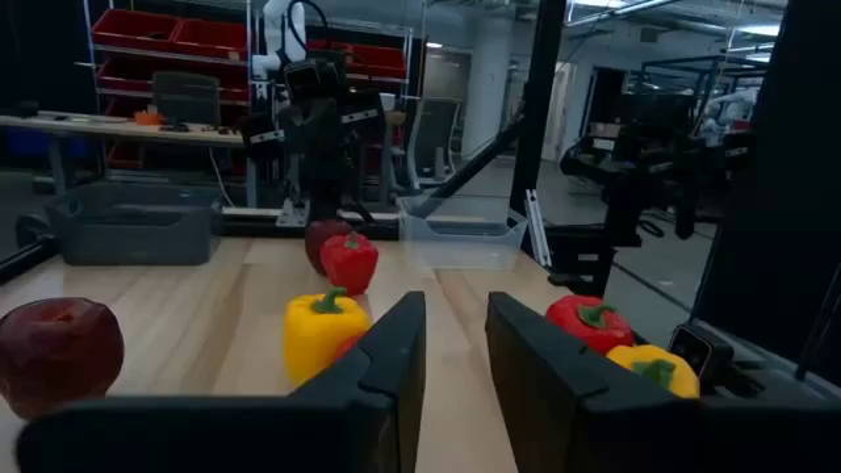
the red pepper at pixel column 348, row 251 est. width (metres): 0.074
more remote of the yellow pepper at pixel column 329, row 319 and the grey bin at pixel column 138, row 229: grey bin
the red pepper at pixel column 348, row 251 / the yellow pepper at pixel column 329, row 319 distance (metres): 0.184
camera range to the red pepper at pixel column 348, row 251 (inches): 20.3
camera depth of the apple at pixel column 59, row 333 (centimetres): 28.2
